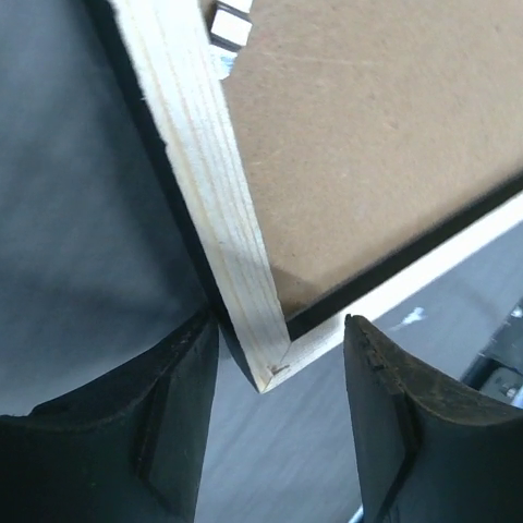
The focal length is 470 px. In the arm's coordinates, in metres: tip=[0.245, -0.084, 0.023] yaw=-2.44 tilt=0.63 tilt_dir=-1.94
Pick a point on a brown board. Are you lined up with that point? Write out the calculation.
Brown board: at (401, 100)
Going straight down, the gripper lands at: (277, 318)
Offset right in the picture ≈ 0.052 m
Offset up in the picture ≈ 0.058 m
Picture right, in the arm's axes = (cos(yaw), sin(yaw)) = (cos(-2.44), sin(-2.44)) = (-0.764, -0.645)
Picture up, in the arm's axes = (-sin(yaw), cos(yaw)) = (0.645, -0.764)
Move = offset right × picture right + offset up × picture up = 0.052 × (-0.764, -0.645) + 0.058 × (0.645, -0.764) = (-0.002, -0.078) m
Target = tip + move = (0.245, -0.084) + (-0.002, -0.078) = (0.243, -0.162) m
Distance to move = √((-0.002)² + (-0.078)²) = 0.078 m
Lined up (within 0.02 m)? 0.078 ≥ 0.02, so no
